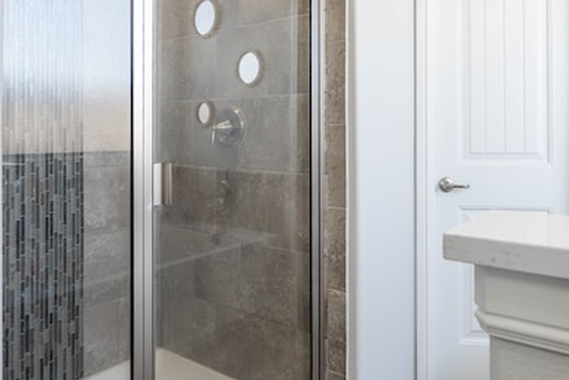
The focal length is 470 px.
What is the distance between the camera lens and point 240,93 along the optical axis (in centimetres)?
161

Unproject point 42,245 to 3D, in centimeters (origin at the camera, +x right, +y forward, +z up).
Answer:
(-57, 122, -13)

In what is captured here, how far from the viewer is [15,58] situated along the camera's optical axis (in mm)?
1118

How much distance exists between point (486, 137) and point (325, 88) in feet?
2.75

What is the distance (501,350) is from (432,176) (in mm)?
1571

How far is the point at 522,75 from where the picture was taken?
6.46 feet

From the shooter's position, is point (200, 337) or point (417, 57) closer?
point (200, 337)

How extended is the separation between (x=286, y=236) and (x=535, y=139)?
1.20 meters

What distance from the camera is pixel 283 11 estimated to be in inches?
67.0

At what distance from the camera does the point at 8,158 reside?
3.68 ft

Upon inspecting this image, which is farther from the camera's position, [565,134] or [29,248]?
[565,134]

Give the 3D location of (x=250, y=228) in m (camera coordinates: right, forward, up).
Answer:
(-0.11, 1.74, -0.13)

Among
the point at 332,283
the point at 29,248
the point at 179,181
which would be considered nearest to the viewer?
the point at 29,248

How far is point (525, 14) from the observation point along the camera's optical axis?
1.94m

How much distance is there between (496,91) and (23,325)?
1.93m

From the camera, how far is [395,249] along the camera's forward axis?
194 centimetres

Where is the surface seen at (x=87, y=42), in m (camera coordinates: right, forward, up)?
(-0.50, 1.23, 0.38)

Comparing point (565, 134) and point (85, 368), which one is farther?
point (565, 134)

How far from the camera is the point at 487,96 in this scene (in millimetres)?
2032

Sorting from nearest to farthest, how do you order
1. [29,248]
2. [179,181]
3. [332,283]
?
[29,248]
[179,181]
[332,283]

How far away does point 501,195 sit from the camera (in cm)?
205

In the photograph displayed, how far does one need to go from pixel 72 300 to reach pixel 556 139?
1.93 metres

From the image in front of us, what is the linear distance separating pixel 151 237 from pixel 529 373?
1017 mm
